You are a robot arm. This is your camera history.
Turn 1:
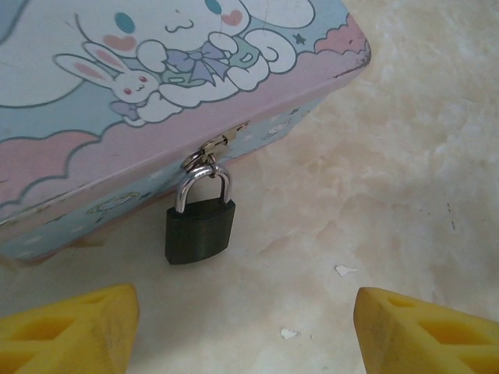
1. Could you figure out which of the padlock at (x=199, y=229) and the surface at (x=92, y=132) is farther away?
the padlock at (x=199, y=229)
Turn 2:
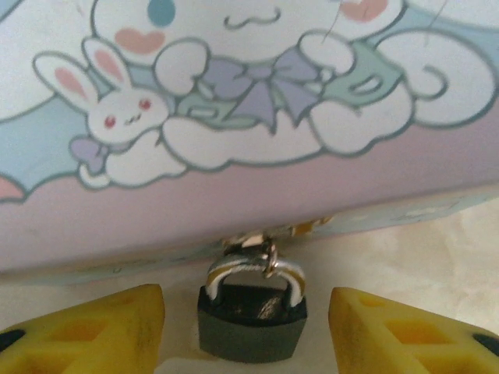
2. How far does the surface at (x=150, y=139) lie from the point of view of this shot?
5.2 centimetres
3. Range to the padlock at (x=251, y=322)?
8.5 centimetres
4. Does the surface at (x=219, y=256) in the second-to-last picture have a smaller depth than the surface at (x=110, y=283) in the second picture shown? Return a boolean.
false
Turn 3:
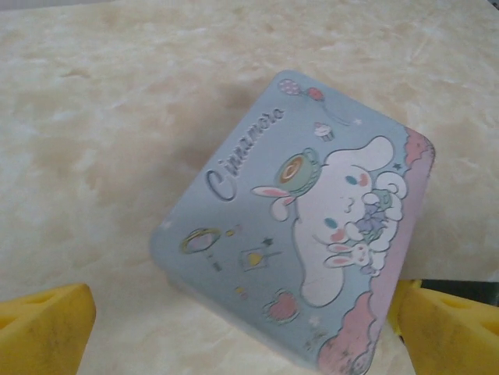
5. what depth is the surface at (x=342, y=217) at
18.2 centimetres
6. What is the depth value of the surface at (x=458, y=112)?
34.6 centimetres
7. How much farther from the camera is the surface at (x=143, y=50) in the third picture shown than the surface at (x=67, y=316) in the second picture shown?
26.1 centimetres
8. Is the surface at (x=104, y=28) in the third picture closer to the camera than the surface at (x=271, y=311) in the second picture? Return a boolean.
false
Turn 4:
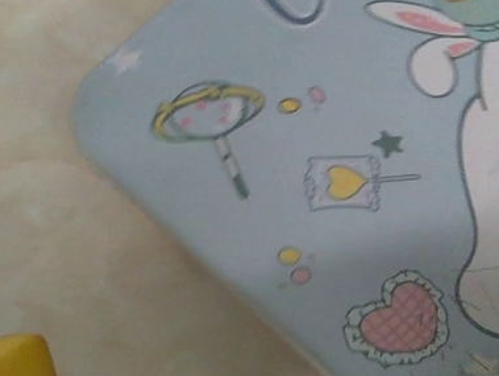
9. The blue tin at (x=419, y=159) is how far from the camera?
10.1 centimetres
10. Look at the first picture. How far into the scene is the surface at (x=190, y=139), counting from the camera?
9.4 centimetres
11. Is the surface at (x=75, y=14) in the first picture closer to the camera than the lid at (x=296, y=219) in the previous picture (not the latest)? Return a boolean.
true
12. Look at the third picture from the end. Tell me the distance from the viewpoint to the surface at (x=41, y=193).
4.9 centimetres
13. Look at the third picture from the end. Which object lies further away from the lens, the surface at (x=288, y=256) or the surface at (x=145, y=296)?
the surface at (x=288, y=256)
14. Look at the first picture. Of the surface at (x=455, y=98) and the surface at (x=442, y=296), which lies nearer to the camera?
the surface at (x=442, y=296)
